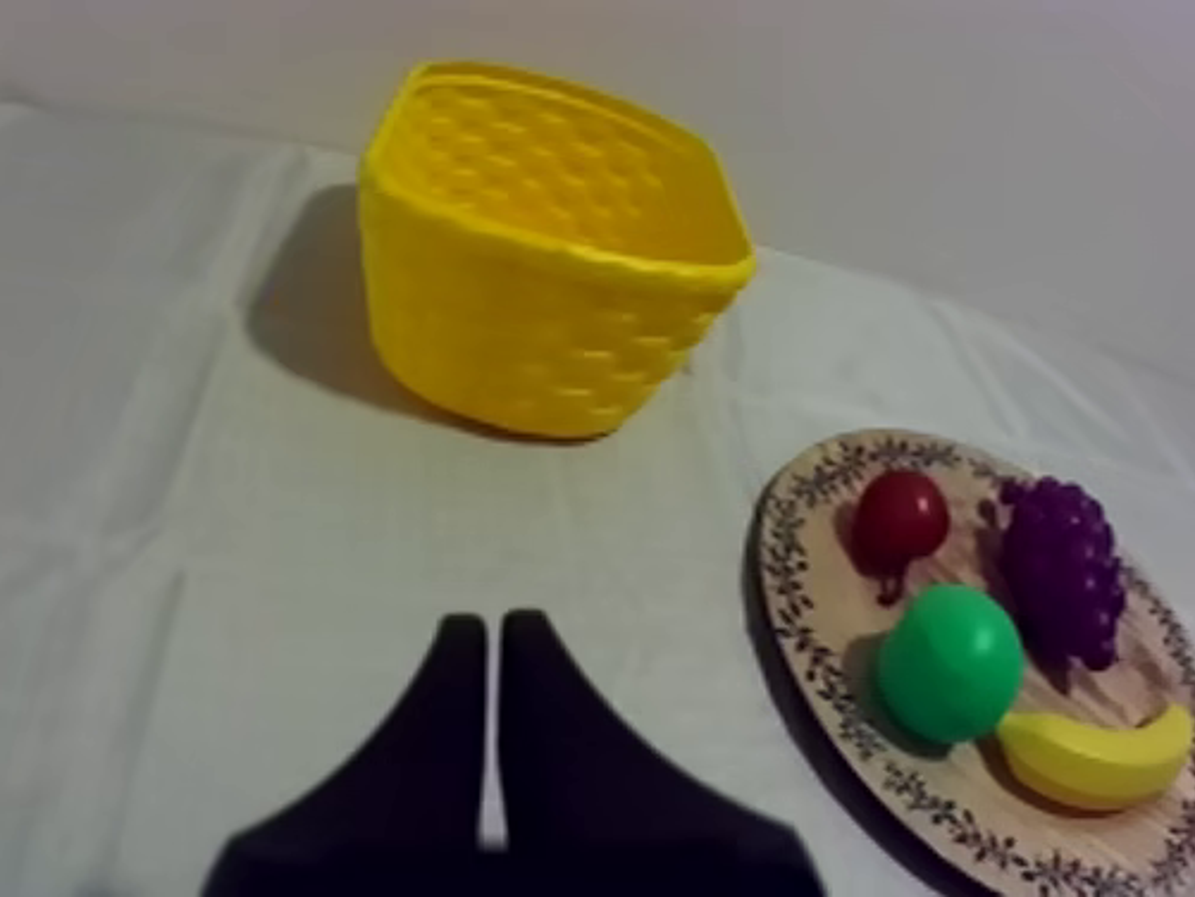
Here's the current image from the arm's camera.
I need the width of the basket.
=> approximately 0.171 m
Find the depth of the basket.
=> approximately 0.370 m
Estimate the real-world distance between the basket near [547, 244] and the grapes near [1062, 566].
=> approximately 0.315 m
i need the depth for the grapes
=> approximately 0.407 m
